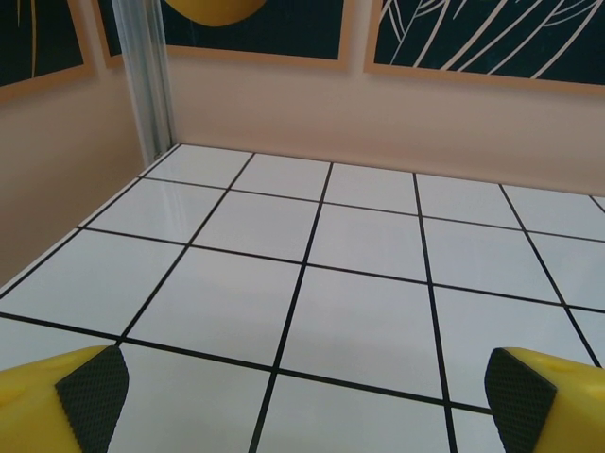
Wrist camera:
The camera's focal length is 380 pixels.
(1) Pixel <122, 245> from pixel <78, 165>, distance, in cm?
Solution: 12.1 cm
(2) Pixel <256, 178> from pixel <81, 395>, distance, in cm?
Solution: 35.7 cm
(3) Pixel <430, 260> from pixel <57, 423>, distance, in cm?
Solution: 29.2 cm
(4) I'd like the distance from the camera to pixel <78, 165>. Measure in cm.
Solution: 37.1 cm
